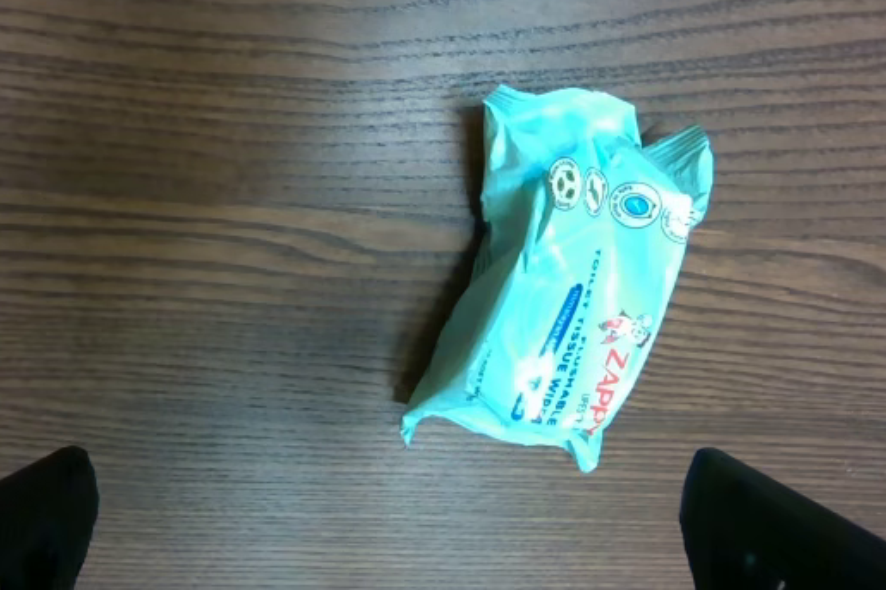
The lateral shift required before the jaws line up with the teal packet at (596, 202) is 0.06 meters to the right.
The forward offset of the teal packet at (596, 202) from the gripper's fingertips along the approach axis is 0.08 meters.
